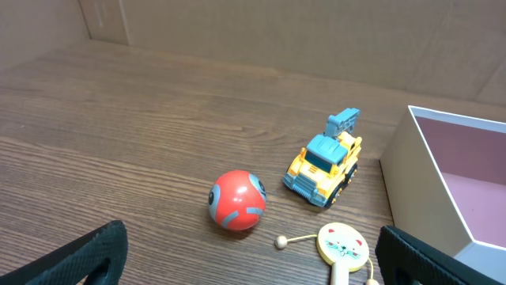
The gripper's remaining advance to be level with the red ball is 11.9cm.
Straight-line range from the fingertips to the yellow truck: 20.3cm.
